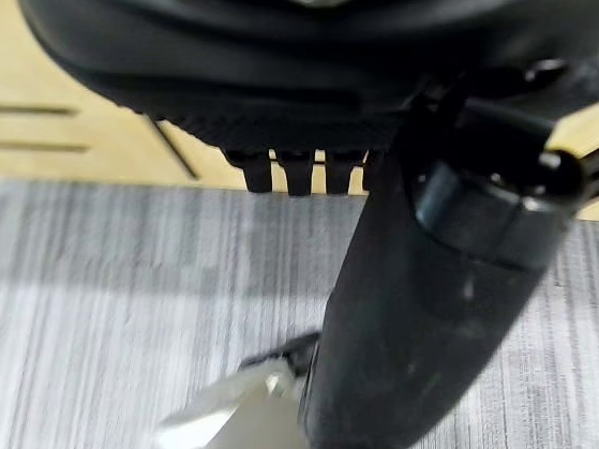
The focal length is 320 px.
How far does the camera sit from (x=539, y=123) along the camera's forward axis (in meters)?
0.046

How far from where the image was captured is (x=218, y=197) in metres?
0.663

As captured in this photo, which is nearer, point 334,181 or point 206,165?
point 334,181

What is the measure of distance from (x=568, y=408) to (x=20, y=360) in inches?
39.05

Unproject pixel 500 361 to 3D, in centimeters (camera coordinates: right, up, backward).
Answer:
(38.0, -25.9, -57.7)

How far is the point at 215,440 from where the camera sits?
0.153 meters

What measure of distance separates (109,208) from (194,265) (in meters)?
0.201

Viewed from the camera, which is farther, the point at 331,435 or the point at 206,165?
the point at 206,165

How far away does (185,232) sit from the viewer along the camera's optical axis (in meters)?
0.645

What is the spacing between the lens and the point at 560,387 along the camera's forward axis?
561 mm

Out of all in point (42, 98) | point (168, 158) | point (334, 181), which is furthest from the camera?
point (168, 158)

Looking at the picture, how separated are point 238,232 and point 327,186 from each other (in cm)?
52.8

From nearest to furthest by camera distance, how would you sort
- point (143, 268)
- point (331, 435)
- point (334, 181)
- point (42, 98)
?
point (331, 435) → point (334, 181) → point (42, 98) → point (143, 268)

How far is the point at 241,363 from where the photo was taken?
57.7cm

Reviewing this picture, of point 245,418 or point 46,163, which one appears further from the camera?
point 46,163

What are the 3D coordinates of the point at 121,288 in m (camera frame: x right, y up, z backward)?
(-0.326, -0.120, -0.618)

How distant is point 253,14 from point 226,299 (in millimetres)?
605

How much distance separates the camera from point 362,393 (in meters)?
0.067

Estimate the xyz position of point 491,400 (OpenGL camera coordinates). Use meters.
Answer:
(0.353, -0.324, -0.562)

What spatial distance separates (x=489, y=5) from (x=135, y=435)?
0.709 metres

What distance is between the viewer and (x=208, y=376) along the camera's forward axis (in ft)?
1.882

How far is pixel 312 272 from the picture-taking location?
0.619 metres

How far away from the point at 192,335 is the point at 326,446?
56.9 centimetres
